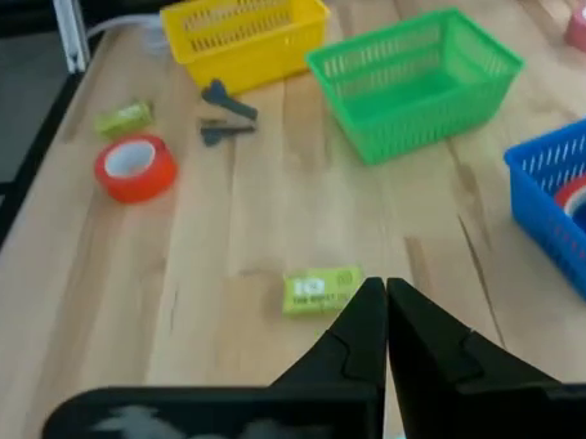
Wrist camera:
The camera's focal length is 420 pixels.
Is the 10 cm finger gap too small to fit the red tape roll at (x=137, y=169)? nope
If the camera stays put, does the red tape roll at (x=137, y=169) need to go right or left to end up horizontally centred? right
